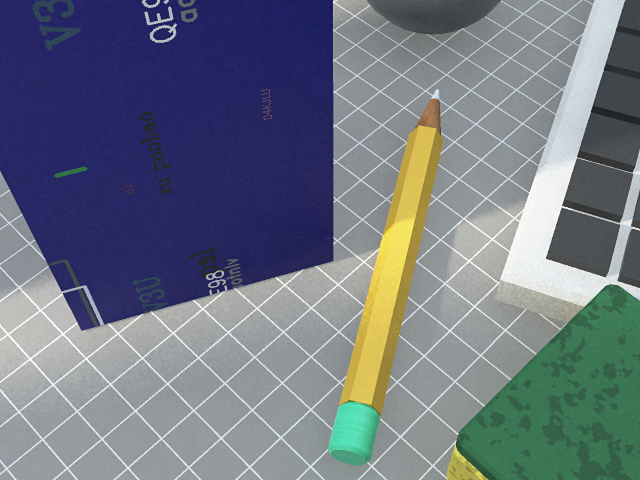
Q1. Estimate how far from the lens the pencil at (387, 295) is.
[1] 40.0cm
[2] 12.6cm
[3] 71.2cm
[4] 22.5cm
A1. [4] 22.5cm

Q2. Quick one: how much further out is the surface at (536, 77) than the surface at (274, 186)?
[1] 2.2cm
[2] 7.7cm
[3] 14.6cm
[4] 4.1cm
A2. [2] 7.7cm

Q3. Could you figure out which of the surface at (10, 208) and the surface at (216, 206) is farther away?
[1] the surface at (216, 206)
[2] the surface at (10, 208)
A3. [2] the surface at (10, 208)

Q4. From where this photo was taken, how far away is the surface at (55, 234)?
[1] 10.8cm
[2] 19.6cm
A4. [2] 19.6cm

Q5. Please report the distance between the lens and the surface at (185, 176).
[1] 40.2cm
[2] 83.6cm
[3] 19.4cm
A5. [3] 19.4cm

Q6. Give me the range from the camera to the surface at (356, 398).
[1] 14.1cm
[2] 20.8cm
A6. [2] 20.8cm

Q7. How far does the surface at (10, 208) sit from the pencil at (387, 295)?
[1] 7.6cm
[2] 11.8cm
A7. [2] 11.8cm

